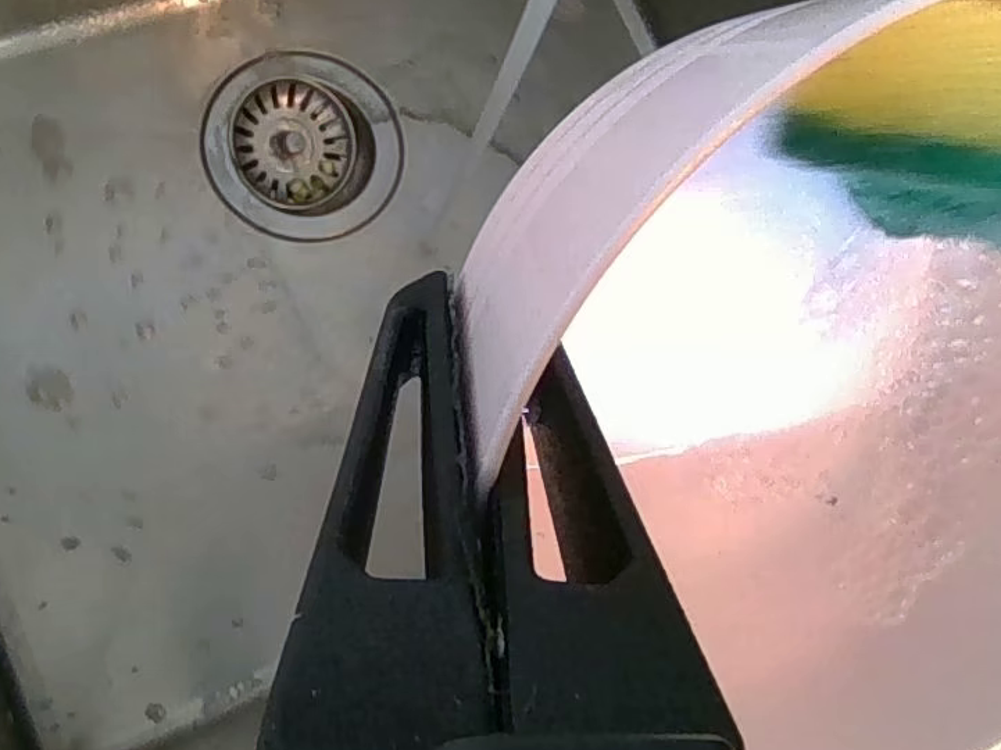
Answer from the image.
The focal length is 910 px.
Q1. Measure the width of the drain strainer @ (300, 136) from the image. [cm] Leave out the unit.
A1. 11.3

